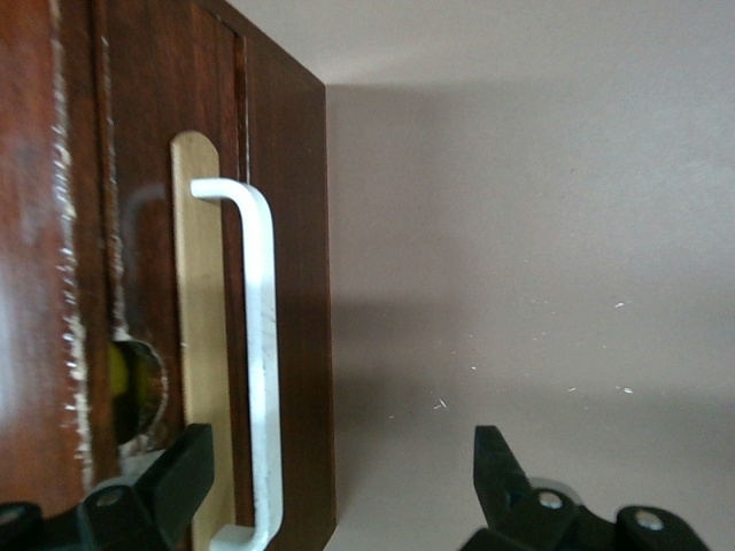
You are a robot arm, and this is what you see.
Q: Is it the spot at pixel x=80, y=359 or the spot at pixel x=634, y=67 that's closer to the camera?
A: the spot at pixel x=80, y=359
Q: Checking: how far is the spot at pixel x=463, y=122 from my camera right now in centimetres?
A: 30.2 centimeters
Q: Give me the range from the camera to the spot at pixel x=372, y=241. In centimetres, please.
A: 32.8 centimeters
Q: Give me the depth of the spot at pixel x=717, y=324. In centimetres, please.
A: 26.5 centimeters
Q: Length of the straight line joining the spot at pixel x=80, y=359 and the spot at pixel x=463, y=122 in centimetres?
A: 26.0 centimeters
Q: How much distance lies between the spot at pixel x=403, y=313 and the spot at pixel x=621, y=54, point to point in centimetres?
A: 21.5 centimeters
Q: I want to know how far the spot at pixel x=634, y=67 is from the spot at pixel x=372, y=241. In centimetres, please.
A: 19.8 centimeters
